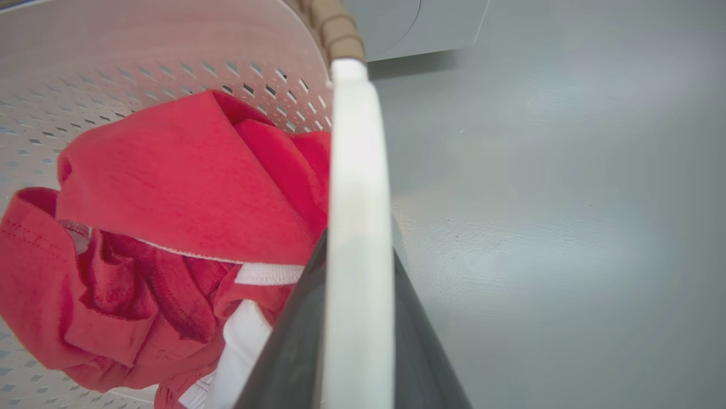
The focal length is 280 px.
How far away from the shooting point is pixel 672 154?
0.882 ft

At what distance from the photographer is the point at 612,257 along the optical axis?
265 millimetres

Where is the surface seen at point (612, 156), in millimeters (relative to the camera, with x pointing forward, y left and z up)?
(281, -260, 72)

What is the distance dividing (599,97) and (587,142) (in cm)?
5.5

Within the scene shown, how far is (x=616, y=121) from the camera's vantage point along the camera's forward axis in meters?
0.29

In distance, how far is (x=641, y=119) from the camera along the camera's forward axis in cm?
28.1

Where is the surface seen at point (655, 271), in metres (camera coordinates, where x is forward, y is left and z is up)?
(0.255, -0.282, -0.045)

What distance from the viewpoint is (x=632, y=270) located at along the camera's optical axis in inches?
10.22

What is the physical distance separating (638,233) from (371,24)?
316 mm

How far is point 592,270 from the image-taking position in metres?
0.27

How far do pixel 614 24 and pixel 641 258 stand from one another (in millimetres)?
269

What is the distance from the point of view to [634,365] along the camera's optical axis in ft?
0.79

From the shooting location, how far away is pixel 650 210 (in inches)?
10.44

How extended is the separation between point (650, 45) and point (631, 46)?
0.069ft

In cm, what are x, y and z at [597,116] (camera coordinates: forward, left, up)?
(29.1, -25.3, 11.7)

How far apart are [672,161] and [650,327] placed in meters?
0.17

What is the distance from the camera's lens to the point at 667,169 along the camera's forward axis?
0.878 ft

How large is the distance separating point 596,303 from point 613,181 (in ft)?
0.41
